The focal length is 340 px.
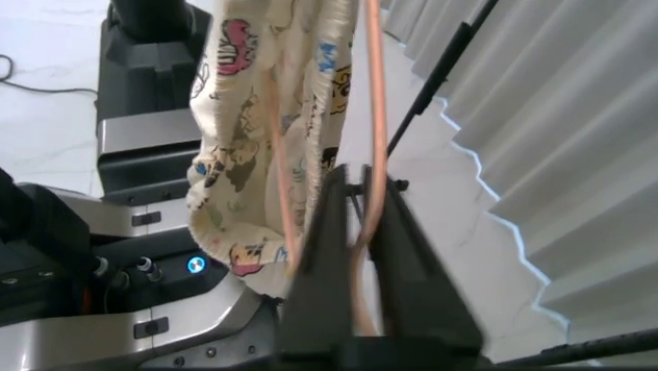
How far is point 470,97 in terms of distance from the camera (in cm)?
164.9

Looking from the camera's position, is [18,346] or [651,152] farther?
[651,152]

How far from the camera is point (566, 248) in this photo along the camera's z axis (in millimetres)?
1237

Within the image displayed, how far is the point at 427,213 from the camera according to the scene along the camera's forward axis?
55.68 inches

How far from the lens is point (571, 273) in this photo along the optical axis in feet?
4.077

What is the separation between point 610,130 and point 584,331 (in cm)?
70.2

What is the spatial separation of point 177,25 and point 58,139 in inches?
39.68

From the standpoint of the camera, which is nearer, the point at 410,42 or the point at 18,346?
the point at 18,346

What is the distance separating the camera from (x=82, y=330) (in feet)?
0.814

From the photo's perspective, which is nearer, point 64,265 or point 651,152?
point 64,265

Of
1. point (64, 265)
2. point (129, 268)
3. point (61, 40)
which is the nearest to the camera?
point (64, 265)

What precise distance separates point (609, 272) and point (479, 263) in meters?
0.405

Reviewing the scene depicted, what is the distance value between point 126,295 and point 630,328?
1.385 meters

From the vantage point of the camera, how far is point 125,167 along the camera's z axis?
355 millimetres

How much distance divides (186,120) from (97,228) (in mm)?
150

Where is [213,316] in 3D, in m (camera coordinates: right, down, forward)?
(-0.101, 0.114, 0.291)

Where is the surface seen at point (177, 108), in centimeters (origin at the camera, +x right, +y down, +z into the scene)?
(-17.9, -9.0, 39.4)

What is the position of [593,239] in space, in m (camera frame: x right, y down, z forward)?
(0.916, 0.186, 1.149)

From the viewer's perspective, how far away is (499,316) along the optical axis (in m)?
1.230

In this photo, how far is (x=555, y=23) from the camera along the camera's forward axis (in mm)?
1216

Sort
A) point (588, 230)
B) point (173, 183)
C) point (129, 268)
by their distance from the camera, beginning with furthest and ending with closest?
point (588, 230)
point (173, 183)
point (129, 268)

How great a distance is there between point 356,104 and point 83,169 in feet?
3.805

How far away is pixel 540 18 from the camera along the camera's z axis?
1285 mm
